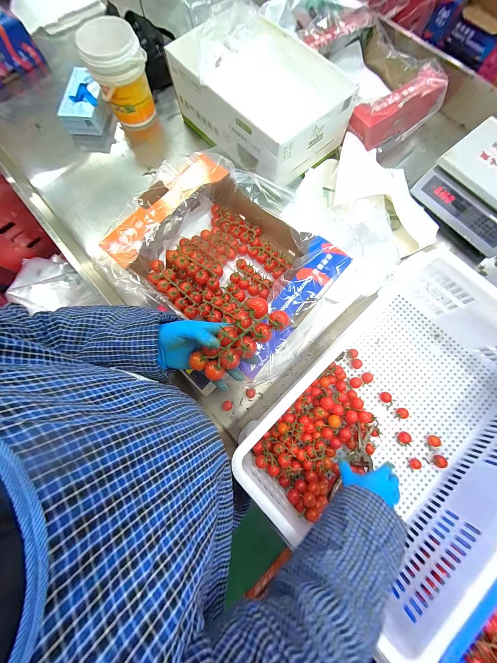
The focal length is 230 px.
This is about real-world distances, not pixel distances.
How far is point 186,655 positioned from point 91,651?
0.286 feet

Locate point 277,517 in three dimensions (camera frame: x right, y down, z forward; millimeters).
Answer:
(48, 305, 373)

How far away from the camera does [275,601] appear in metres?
0.286

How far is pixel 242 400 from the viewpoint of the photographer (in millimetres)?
583

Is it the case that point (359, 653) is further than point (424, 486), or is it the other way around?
point (424, 486)

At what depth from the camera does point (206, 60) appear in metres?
0.611

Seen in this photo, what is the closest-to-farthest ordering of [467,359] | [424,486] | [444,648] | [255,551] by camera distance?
1. [444,648]
2. [424,486]
3. [467,359]
4. [255,551]

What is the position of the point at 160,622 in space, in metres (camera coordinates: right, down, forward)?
(-0.056, 0.184, 0.144)

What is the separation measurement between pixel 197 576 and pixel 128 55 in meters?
1.149

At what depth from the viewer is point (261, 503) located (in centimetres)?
37.9

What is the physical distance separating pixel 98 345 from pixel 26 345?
0.076m

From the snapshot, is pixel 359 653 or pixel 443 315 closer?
pixel 359 653

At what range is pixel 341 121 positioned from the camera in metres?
0.630

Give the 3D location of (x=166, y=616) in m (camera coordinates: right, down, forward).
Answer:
(-0.053, 0.185, 0.148)

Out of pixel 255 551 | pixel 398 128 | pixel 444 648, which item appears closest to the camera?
pixel 444 648

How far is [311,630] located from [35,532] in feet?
1.028

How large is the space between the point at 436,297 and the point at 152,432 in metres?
0.678

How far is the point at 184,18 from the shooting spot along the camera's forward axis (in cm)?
65.7

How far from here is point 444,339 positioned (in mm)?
600

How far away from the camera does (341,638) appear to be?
0.249 meters

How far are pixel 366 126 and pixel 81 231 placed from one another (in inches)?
36.43

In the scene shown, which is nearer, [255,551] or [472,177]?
[472,177]

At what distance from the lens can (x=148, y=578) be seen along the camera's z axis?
155 millimetres
